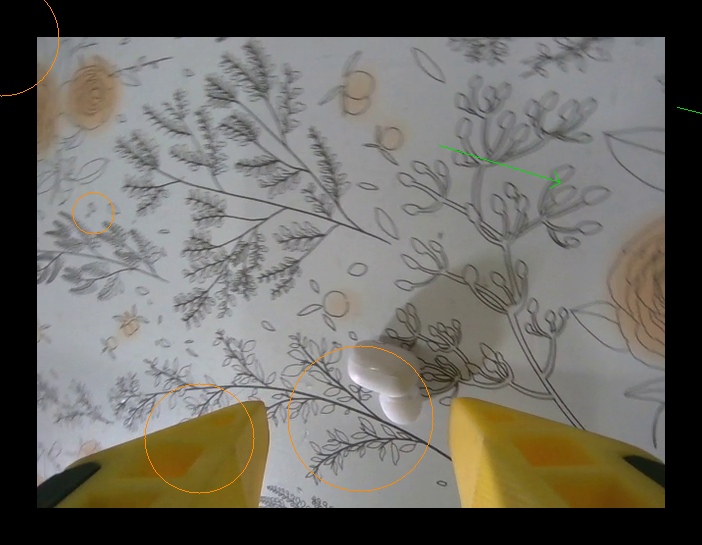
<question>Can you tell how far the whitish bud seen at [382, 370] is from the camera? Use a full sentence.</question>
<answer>The whitish bud seen at [382, 370] appears at a camera distance of 4.4 in.</answer>
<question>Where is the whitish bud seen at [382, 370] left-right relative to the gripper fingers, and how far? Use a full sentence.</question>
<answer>The arm's lateral step to align the jaws with the whitish bud seen at [382, 370] is 0.3 in right.</answer>
